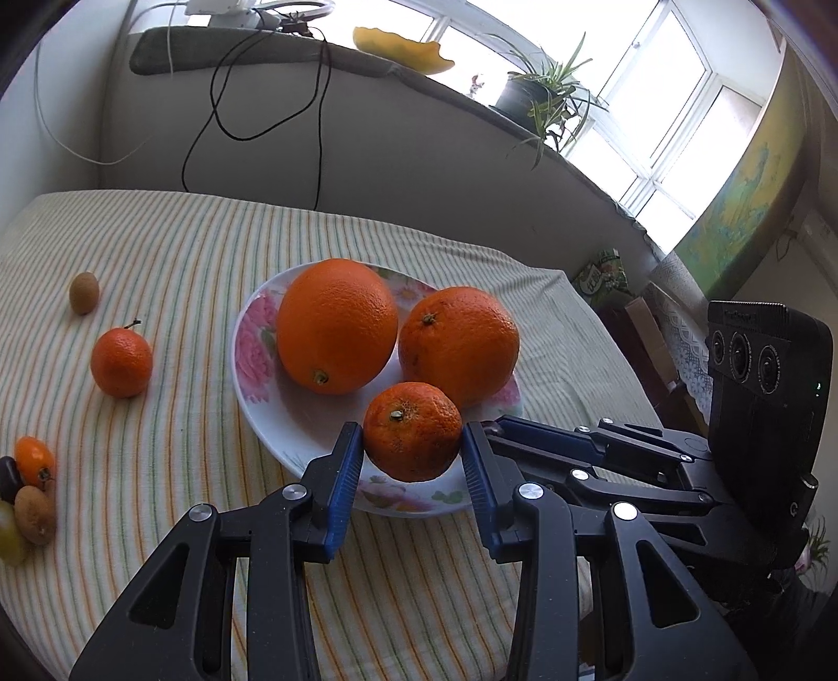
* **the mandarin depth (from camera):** 0.108 meters.
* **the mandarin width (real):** 0.036 meters.
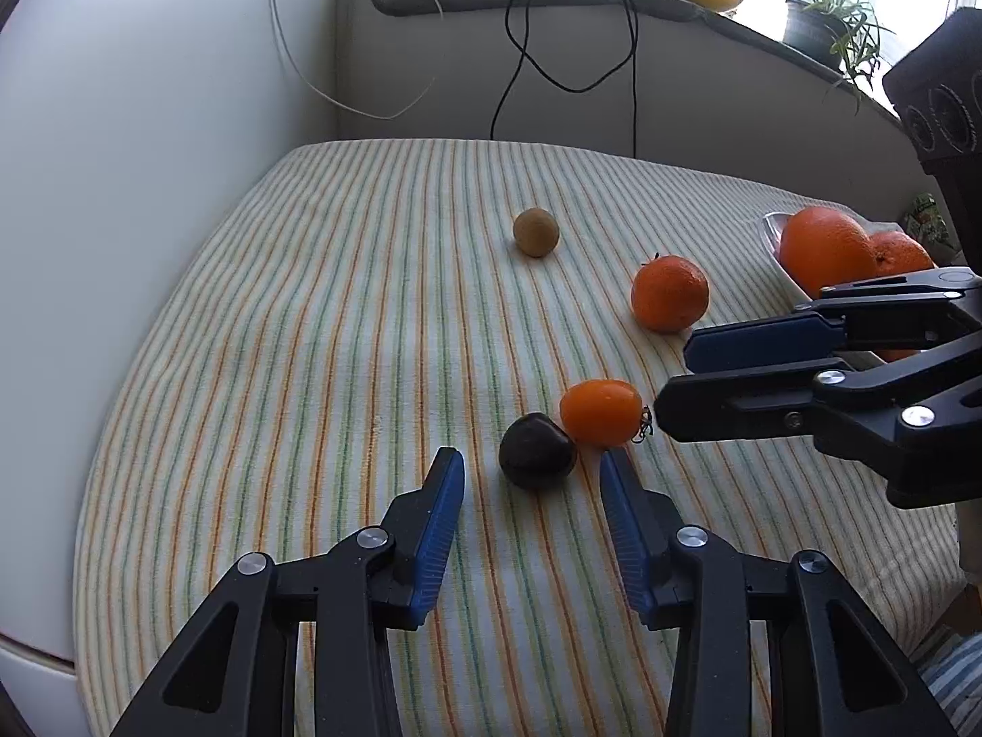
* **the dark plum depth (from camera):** 0.118 meters.
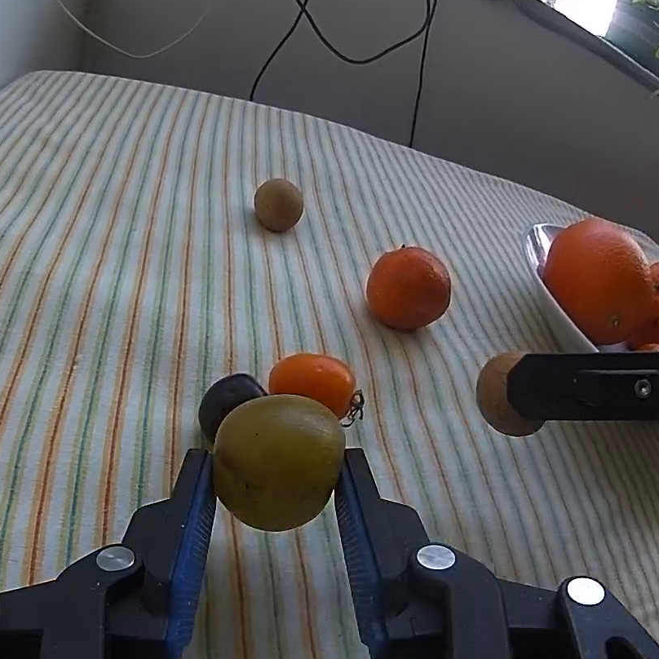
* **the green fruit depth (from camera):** 0.101 meters.
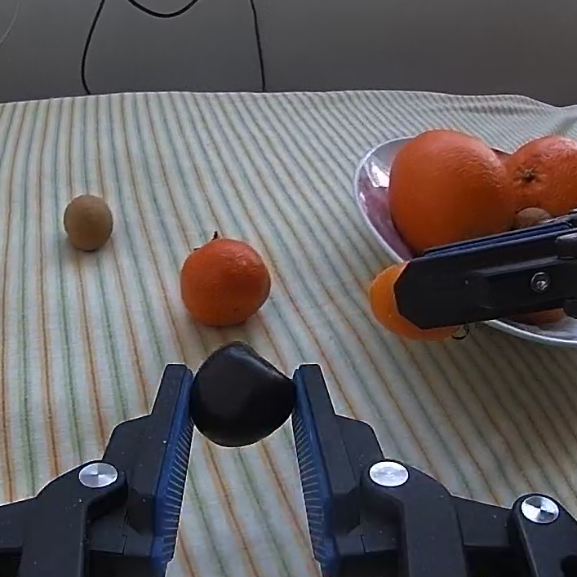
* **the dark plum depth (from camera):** 0.106 meters.
